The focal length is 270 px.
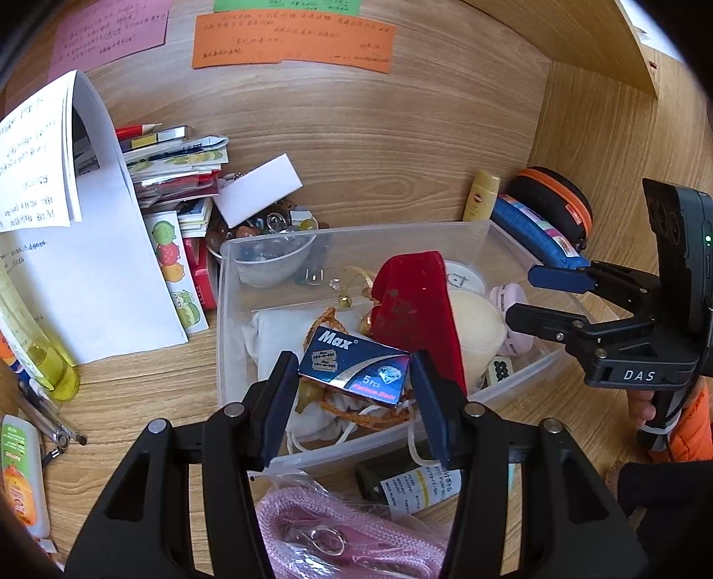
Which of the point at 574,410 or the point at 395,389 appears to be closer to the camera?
the point at 395,389

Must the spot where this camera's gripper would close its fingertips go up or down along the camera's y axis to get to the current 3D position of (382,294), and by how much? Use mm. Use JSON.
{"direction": "up", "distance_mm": 32}

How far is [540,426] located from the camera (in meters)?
0.064

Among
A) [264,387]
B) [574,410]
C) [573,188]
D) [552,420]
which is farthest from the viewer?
[573,188]

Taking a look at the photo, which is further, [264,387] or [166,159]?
[166,159]

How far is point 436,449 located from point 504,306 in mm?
147

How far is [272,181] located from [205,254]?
8.1 centimetres

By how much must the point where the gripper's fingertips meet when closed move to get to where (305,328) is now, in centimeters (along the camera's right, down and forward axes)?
(-3.1, -1.1, 3.0)

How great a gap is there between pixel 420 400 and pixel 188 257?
0.179m

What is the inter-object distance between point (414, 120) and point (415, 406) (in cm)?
31.8

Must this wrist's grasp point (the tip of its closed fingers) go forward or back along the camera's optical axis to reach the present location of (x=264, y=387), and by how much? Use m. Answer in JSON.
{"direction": "back", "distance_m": 0.039}

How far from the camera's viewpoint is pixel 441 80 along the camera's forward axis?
259mm

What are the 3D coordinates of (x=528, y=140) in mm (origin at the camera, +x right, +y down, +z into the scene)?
(308, -267, 367)

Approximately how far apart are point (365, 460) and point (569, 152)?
0.511m

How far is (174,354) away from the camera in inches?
7.34

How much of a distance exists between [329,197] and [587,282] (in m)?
0.283

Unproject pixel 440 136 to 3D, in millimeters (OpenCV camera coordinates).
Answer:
(112, -204, 316)

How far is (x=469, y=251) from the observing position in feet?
0.908

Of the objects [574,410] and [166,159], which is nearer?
[166,159]

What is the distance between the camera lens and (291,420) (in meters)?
0.125

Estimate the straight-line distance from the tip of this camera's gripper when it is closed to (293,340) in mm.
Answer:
45

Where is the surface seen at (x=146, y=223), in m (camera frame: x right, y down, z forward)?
(-0.142, -0.044, 0.140)

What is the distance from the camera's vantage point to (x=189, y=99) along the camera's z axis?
176mm

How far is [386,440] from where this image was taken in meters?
0.096

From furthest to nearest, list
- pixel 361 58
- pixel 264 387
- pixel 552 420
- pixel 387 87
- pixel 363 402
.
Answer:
pixel 387 87, pixel 361 58, pixel 363 402, pixel 264 387, pixel 552 420

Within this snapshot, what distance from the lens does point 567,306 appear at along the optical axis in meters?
0.181

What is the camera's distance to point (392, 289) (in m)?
0.132
